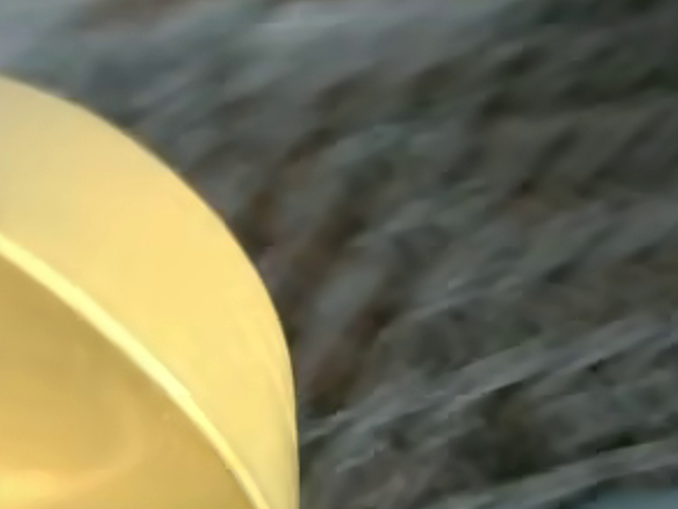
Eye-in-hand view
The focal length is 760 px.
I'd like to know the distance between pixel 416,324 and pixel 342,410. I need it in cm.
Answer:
5.7cm.
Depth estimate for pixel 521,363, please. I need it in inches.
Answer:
15.0in.
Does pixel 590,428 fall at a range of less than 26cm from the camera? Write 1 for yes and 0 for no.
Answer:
0
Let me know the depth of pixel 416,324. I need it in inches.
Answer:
15.0in.
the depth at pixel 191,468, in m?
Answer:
0.126m.
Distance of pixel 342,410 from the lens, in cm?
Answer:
36.3cm.
